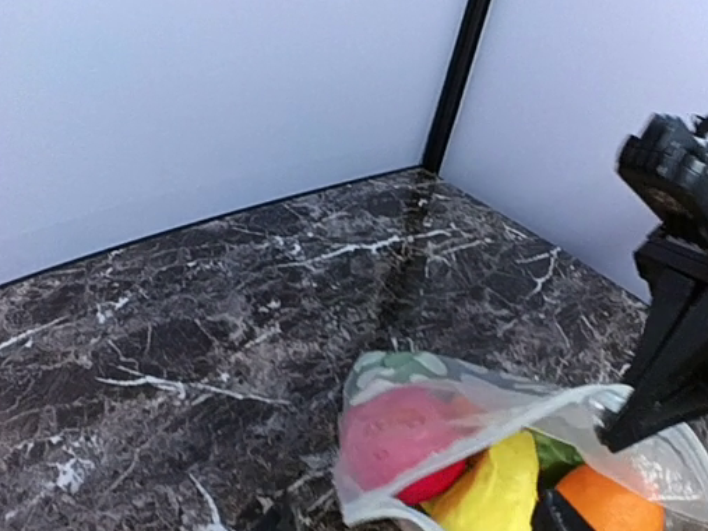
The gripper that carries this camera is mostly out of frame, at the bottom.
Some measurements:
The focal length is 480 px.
The lateral offset of the bag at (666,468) from the gripper fingertips is 5 inches right.
Projected onto the approach axis, the distance from the fingertips to the bag comes to 3 inches.
